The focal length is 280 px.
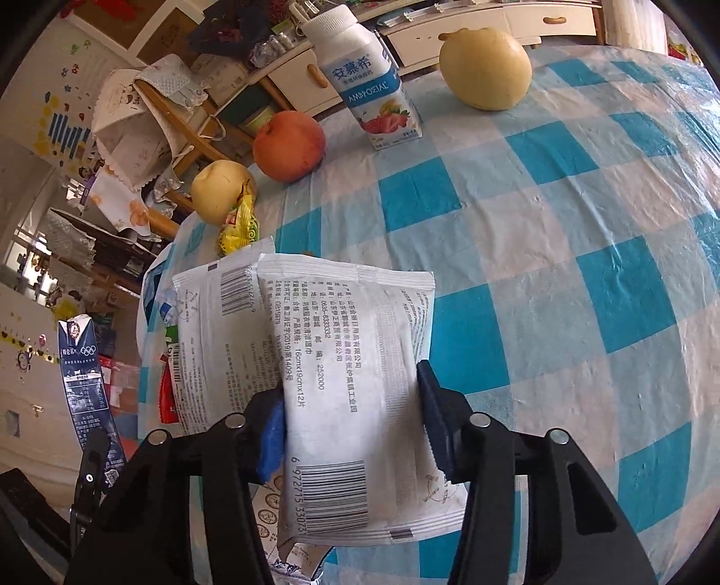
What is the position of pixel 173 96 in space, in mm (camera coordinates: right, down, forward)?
(-835, -895, 759)

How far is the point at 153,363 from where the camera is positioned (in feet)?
1.046

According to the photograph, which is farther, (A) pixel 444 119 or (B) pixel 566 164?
(A) pixel 444 119

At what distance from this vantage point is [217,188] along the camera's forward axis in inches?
9.99

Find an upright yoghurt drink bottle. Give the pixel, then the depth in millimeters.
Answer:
[367, 77], 157 millimeters

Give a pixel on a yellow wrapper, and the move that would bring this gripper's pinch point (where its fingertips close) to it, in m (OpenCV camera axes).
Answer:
[239,225], offset (-0.110, -0.101, 0.095)

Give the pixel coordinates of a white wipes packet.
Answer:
(356,387)

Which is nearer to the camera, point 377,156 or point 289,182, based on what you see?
point 377,156

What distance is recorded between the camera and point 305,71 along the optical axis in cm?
91.3

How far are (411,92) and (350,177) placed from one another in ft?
0.443

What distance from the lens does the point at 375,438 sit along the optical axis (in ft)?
0.316

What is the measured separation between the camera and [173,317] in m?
0.284

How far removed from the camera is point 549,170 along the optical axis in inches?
5.57

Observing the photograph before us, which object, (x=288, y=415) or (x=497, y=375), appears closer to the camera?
(x=288, y=415)

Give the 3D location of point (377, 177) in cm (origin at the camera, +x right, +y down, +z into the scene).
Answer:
(1.3, -9.9, 21.4)

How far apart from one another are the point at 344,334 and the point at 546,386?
102mm

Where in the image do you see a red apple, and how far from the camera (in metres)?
(289, 146), 0.229 metres

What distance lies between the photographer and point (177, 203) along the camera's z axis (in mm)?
1253

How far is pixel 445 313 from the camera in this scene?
0.491 feet

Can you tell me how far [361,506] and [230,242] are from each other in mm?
227

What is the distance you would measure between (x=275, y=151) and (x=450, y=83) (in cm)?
17.3
